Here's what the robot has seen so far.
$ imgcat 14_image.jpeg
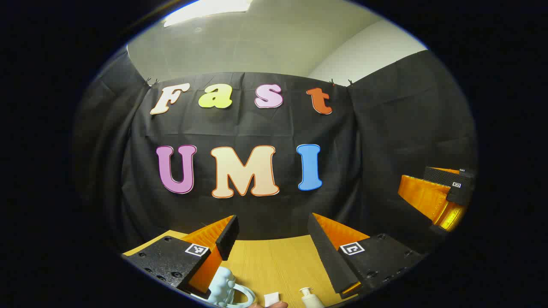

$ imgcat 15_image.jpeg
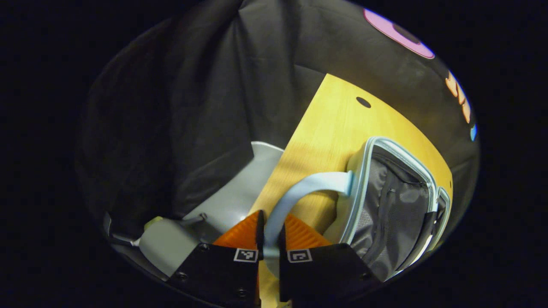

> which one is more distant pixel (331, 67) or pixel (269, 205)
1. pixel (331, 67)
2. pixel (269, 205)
1
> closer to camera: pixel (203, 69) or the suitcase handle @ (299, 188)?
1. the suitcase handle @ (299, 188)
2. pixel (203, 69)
1
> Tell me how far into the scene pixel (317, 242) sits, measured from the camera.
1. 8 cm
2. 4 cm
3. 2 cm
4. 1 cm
1
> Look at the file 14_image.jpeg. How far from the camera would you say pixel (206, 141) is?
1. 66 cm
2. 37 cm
1
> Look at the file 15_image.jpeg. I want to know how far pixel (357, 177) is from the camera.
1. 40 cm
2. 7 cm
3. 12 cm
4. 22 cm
3
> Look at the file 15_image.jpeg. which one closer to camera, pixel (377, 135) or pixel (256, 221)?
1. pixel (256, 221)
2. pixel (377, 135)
1
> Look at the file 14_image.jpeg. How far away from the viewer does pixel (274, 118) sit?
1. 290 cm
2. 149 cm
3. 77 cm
3
